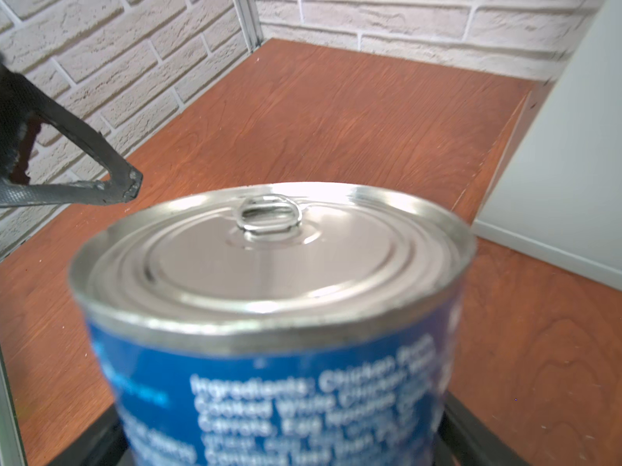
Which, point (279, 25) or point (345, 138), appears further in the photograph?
point (279, 25)

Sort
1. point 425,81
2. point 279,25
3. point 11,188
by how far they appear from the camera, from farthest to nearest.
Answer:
point 279,25 → point 425,81 → point 11,188

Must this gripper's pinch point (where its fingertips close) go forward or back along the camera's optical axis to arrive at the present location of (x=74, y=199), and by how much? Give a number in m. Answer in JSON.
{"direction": "forward", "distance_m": 0.027}

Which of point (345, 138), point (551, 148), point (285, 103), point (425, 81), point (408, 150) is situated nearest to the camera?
point (551, 148)

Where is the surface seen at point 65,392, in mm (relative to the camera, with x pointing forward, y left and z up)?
(261, 268, -164)

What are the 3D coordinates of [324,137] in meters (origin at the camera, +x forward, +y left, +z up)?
(0.400, -0.018, 0.137)

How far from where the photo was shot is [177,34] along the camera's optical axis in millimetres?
517

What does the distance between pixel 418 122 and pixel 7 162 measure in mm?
419

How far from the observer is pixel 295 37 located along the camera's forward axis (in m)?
0.59

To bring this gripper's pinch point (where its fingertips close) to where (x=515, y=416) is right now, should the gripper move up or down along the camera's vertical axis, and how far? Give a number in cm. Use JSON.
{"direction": "down", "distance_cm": 7.7}

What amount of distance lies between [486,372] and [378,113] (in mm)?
332

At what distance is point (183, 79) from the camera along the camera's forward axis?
1.849 ft

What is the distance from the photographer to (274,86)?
0.50 metres

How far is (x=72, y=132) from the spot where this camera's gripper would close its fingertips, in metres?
0.15

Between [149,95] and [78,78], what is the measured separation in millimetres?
125

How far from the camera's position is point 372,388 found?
4.3cm

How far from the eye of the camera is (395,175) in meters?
0.34

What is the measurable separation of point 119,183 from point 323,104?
15.02 inches

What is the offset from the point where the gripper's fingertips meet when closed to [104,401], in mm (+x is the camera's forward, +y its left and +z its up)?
(156, 202, -115)

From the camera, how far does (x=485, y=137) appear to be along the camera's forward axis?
0.35 meters

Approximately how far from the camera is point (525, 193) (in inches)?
8.88

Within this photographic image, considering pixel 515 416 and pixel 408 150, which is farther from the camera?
pixel 408 150

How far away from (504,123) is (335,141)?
212 mm

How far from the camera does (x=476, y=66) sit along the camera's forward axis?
1.430 feet

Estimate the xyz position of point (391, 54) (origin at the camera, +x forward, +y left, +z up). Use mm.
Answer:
(497, -146, 311)

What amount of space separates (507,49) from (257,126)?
383 mm

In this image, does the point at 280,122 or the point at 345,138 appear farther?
the point at 280,122
